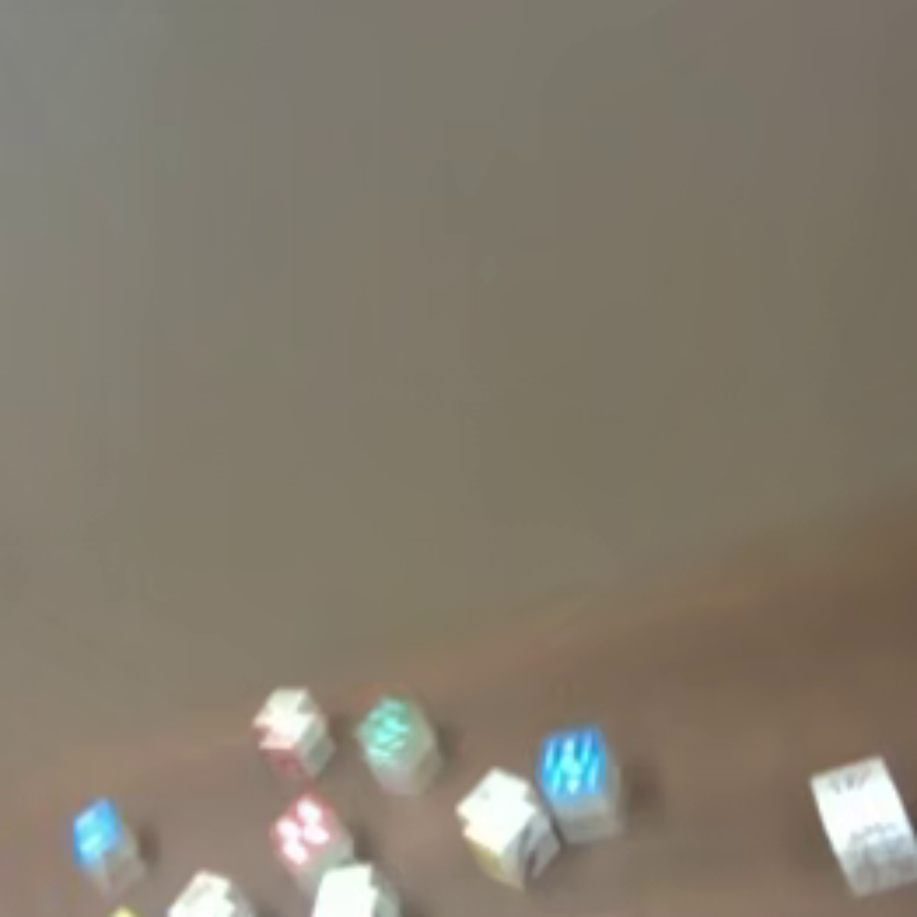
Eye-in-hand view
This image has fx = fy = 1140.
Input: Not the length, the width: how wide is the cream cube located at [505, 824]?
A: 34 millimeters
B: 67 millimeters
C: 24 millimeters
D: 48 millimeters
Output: D
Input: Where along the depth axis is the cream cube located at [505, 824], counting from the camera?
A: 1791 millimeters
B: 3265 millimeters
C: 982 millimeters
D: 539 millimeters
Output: D
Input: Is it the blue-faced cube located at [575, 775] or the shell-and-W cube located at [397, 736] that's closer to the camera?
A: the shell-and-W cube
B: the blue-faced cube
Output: B
